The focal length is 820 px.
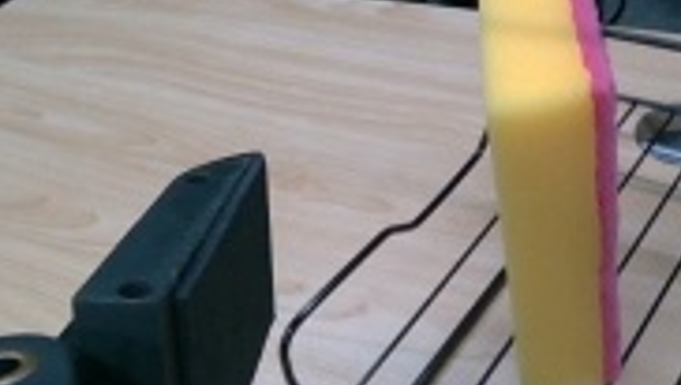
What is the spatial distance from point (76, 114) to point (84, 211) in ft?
0.339

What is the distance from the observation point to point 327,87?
18.71 inches

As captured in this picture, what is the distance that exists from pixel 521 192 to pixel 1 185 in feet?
1.211

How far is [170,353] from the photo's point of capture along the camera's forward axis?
0.235 feet

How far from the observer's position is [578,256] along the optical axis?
0.669 ft

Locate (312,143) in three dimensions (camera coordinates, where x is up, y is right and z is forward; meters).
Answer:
(0.026, -0.013, 0.435)

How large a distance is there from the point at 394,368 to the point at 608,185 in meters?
0.146

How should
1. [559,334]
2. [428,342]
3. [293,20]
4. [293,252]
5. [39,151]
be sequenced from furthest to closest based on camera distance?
[293,20], [39,151], [293,252], [428,342], [559,334]

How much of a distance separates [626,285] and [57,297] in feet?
0.838

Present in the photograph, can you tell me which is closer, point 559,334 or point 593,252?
point 593,252

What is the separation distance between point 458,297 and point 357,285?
0.148 feet

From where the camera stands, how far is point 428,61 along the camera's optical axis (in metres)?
0.471

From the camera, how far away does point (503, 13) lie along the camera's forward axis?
20.9 centimetres

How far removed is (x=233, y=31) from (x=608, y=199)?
40.5 centimetres

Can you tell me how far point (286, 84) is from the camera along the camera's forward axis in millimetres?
488

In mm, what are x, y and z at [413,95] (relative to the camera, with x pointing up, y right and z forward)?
(54, 41, 448)

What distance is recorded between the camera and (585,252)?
203 millimetres

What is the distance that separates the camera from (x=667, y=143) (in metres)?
0.365

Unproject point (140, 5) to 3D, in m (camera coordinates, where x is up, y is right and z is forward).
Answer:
(0.140, -0.147, 0.624)

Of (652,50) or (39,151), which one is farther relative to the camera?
(39,151)

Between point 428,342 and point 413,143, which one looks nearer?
point 428,342

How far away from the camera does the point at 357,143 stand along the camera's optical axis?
1.397 feet

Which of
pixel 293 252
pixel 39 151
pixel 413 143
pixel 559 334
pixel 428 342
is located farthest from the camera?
pixel 39 151
